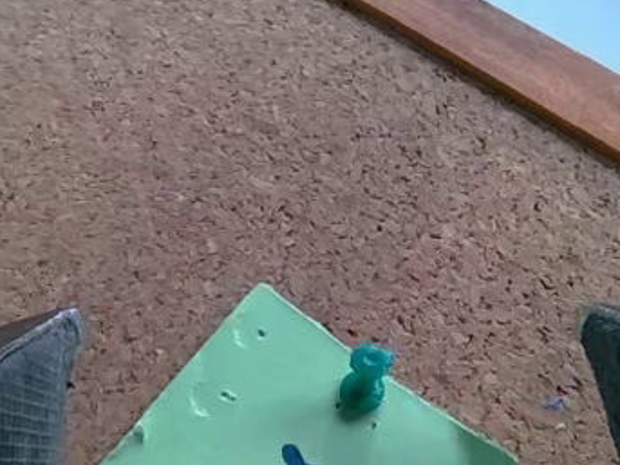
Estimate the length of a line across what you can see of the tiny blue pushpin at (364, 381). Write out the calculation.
Physical size ≈ 1.2 cm
Endpoints: (355, 416), (374, 344)
Apparent size = sqrt((374 - 355)^2 + (416 - 344)^2) = 74 px
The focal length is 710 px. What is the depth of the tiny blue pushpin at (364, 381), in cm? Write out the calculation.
Depth = focal length * physical size / apparent size = 710 * 1.2 / 74 = 11.5 cm
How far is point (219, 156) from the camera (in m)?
0.142
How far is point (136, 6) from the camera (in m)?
0.161
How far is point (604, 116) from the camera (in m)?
0.141
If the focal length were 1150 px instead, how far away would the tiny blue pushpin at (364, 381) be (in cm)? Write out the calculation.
Depth = focal length * physical size / apparent size = 1150 * 1.2 / 74 = 18.6 cm
